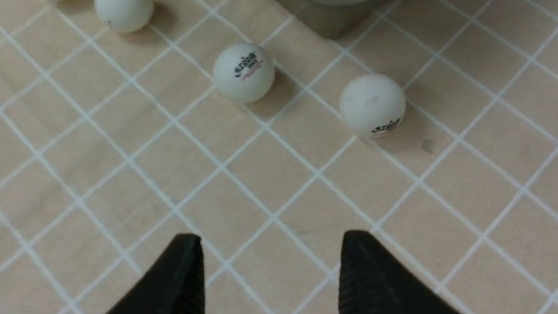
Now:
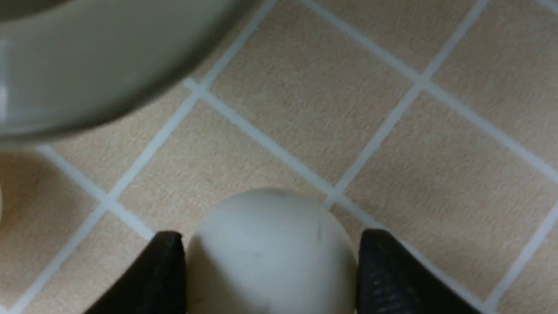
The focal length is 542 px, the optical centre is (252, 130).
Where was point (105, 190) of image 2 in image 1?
[305, 84]
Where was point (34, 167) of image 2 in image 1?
[277, 73]
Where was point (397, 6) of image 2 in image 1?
[428, 28]
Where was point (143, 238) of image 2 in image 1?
[320, 103]
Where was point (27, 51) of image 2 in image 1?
out of view
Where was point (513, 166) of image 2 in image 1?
[472, 89]
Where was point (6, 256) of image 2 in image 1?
[266, 103]
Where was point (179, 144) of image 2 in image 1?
[336, 70]
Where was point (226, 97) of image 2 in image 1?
[356, 55]
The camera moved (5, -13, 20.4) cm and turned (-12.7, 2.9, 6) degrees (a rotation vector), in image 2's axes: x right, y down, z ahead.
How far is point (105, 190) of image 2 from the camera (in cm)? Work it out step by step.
Same point in image 1: (305, 84)
Lens distortion: small
With the camera's turn undone = (305, 84) rotated by (12.7, -2.9, -6) degrees = (267, -45)
Shift in y = -45 - 190 = -235 px
Pixels from centre = -45 - 130 = -175 px
Depth = (focal length * move down - pixels from centre * move ahead) / shift = (542 * (-13) - (-175) * 20.4) / (-235) = (-7046 - (-3570)) / (-235) = -3476 / (-235) = 14.8 cm
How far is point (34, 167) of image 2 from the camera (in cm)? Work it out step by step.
Same point in image 1: (277, 73)
Lens distortion: small
With the camera's turn undone = (277, 73) rotated by (12.7, -2.9, -6) degrees = (237, -54)
Shift in y = -54 - 167 = -221 px
Pixels from centre = -54 - 130 = -184 px
Depth = (focal length * move down - pixels from centre * move ahead) / shift = (542 * (-13) - (-184) * 20.4) / (-221) = (-7046 - (-3753.6)) / (-221) = -3292.4 / (-221) = 14.9 cm
